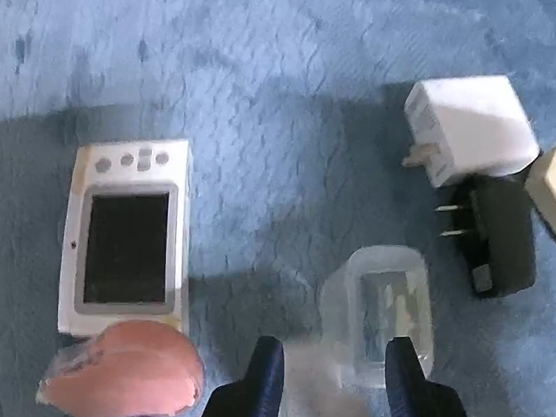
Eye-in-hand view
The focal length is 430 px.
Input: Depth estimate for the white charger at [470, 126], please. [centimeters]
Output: 19.9 cm
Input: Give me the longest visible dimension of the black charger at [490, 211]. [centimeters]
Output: 5.9 cm
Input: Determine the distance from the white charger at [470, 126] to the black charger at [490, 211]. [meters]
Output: 0.043 m
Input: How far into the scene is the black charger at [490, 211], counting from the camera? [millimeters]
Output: 195 mm
